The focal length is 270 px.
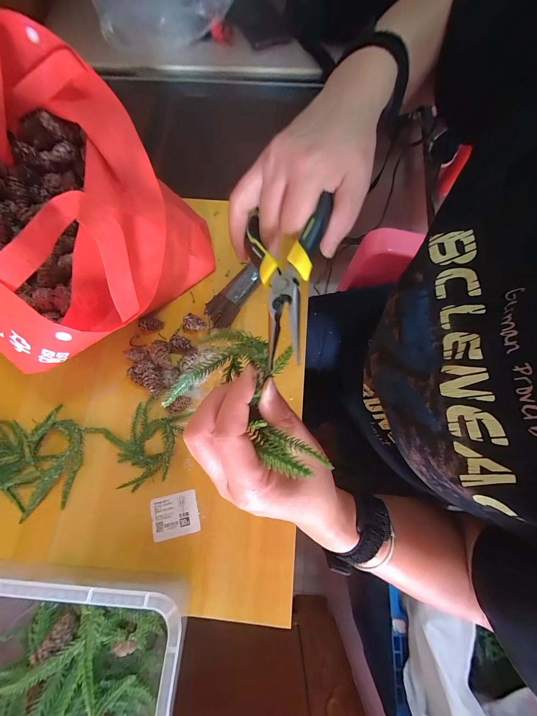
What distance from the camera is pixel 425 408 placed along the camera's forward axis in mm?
204

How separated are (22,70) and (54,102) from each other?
53 millimetres

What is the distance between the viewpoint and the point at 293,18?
55.1 cm

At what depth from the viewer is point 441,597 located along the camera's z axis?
0.221m

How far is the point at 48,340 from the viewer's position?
0.806 ft

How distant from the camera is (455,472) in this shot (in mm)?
181

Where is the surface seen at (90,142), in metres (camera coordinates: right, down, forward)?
(-0.202, -0.246, 0.303)

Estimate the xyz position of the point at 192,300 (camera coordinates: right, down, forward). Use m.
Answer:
(-0.118, -0.089, 0.417)

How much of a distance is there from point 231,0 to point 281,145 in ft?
1.837

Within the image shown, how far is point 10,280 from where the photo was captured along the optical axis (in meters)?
0.218

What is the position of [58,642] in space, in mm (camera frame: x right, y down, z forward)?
(-185, 250, 234)

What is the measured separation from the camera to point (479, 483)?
0.167 metres

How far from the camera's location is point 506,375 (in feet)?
0.559

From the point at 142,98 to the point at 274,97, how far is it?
0.838 ft

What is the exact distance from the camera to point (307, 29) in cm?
60.4

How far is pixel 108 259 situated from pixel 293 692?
71.2cm

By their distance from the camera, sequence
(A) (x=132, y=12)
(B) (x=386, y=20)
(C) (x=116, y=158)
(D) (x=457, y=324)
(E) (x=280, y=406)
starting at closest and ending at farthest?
(E) (x=280, y=406), (D) (x=457, y=324), (B) (x=386, y=20), (C) (x=116, y=158), (A) (x=132, y=12)

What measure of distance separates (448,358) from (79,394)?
17.48 inches

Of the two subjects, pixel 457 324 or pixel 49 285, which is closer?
pixel 457 324

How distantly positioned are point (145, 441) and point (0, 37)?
0.492 meters

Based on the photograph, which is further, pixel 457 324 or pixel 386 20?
pixel 386 20

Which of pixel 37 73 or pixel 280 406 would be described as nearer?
pixel 280 406

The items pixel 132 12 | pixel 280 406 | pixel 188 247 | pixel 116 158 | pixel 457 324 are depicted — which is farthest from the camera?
pixel 132 12
